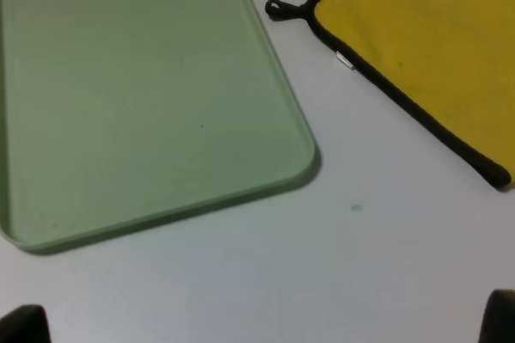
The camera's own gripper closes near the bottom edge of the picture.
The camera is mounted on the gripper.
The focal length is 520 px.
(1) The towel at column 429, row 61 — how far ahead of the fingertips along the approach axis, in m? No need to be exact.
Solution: ~0.40 m
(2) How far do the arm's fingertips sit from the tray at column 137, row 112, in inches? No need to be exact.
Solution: ~15 in
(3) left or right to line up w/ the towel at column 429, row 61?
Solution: Right
